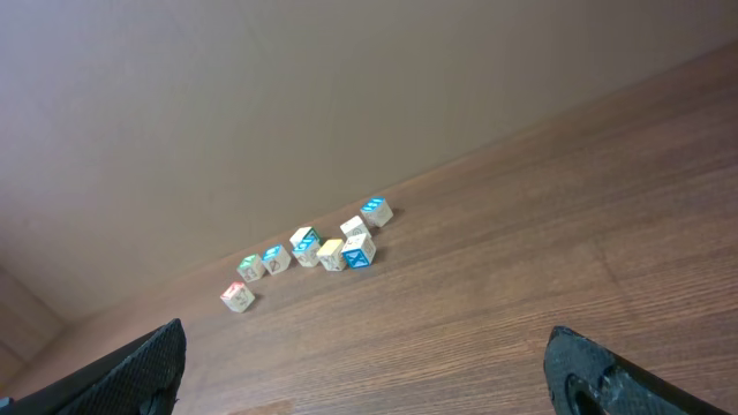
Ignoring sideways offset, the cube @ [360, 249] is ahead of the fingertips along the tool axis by 328 mm.
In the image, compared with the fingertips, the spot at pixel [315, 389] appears lower.
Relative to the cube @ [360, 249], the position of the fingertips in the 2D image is lower.
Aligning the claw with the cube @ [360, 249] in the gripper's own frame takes 9 mm to the left and 170 mm down.
